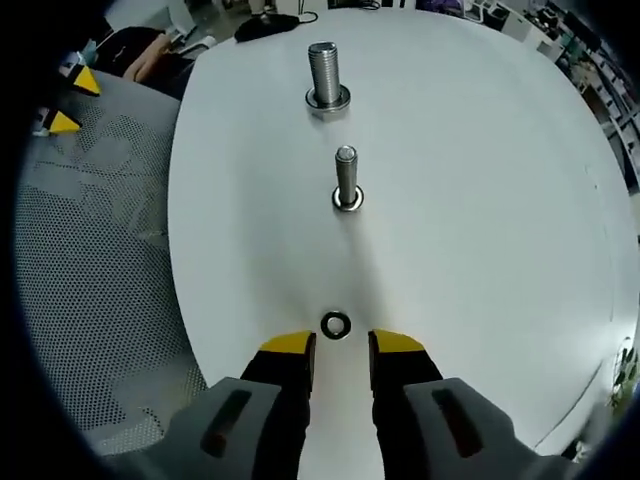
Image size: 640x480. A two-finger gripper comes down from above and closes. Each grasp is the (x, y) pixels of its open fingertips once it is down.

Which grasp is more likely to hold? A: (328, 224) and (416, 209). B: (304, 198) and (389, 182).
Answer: B

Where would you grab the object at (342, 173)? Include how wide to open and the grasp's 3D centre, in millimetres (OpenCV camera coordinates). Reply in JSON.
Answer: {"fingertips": [[313, 220], [378, 154]], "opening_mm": 55, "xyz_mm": [8, -31, 113]}

